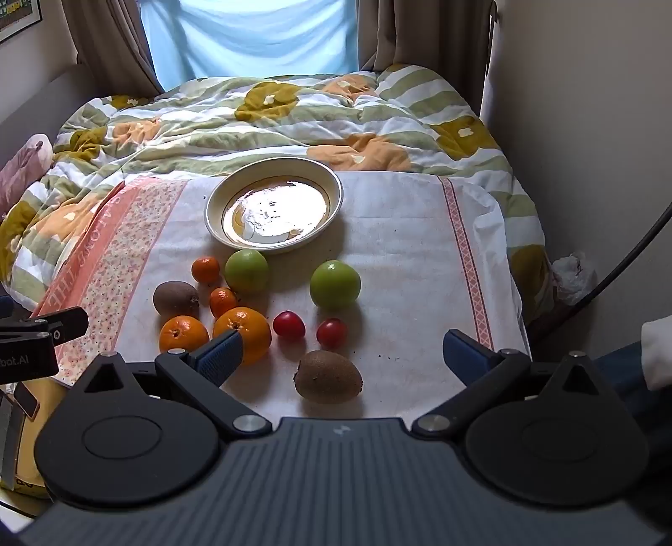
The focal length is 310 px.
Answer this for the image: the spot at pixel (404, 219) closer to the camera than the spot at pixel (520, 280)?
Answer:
Yep.
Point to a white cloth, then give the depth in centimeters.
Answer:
(402, 234), 42.4 centimeters
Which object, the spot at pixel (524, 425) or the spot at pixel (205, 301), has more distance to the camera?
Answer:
The spot at pixel (205, 301).
